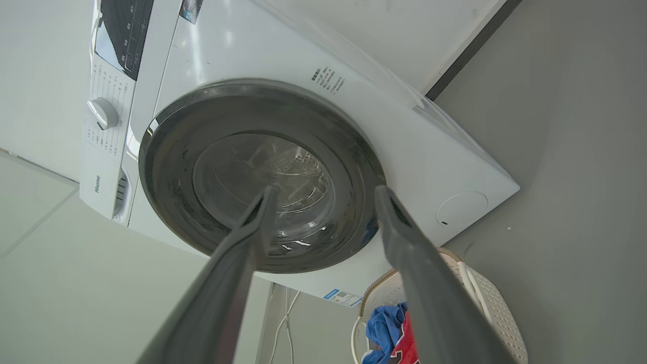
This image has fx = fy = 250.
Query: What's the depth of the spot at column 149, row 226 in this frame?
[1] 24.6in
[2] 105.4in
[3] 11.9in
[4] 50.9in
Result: [1]
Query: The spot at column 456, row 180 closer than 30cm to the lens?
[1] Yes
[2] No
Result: [2]
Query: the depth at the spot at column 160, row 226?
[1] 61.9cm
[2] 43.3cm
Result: [1]
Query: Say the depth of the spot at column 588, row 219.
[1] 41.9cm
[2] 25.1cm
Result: [1]
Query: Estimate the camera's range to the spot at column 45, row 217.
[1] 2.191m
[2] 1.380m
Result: [2]
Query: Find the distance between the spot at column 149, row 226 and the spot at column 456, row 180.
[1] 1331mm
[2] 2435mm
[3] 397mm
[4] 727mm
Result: [4]
